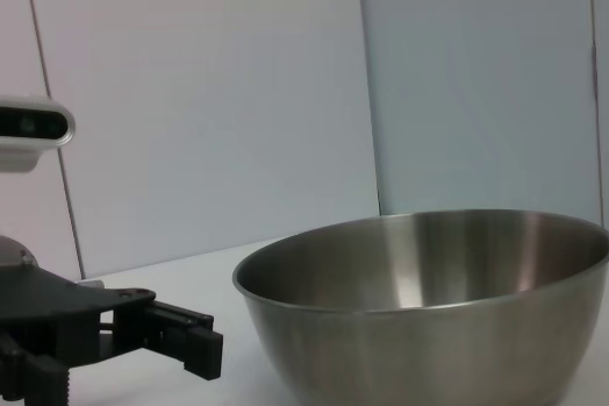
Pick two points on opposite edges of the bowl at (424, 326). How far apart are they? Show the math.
Physical size ≈ 16.9 cm
Edge pixels: (261, 341), (597, 311)
Size in the image = √((597 − 261)² + (341 − 311)²) = 337 px
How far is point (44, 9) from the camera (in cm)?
74.8
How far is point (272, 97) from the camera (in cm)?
89.5
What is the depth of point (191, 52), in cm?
83.4
